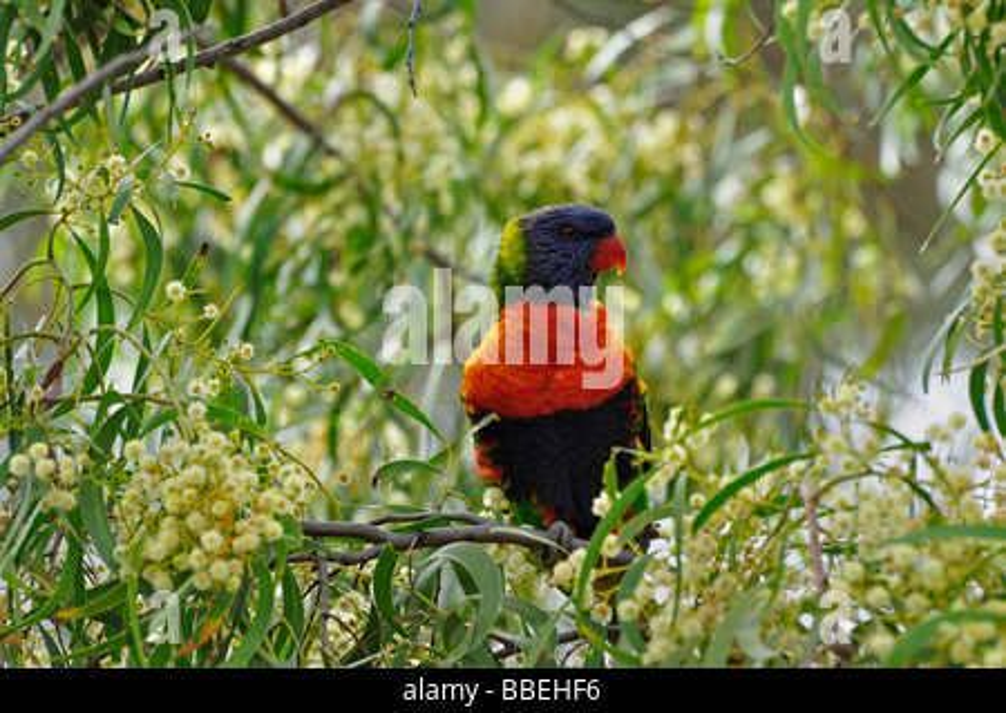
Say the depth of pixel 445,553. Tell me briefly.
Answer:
Maybe 895 mm.
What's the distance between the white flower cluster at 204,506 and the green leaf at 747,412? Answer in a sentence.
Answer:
The distance is about 252 mm.
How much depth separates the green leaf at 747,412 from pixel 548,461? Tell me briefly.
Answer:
Approximately 551 mm.
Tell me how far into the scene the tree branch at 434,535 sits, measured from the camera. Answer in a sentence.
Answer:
Its depth is about 919 mm.
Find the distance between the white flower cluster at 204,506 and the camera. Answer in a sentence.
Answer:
The camera is 817 mm from the white flower cluster at 204,506.
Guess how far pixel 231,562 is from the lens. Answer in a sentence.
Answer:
That's 810 mm.
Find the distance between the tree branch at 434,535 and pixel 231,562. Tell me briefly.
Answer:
Somewhere around 140 mm.
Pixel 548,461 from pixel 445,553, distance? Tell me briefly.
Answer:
Roughly 460 mm.
